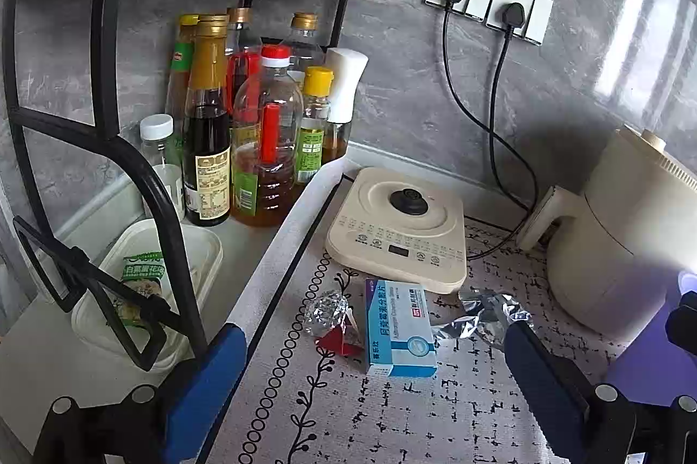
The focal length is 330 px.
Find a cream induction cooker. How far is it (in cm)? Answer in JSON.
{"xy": [396, 227], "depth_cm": 42.3}
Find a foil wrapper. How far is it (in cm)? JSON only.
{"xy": [492, 312], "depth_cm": 34.1}
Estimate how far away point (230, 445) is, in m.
0.201
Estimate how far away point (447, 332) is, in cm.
33.6
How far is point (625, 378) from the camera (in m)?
0.264
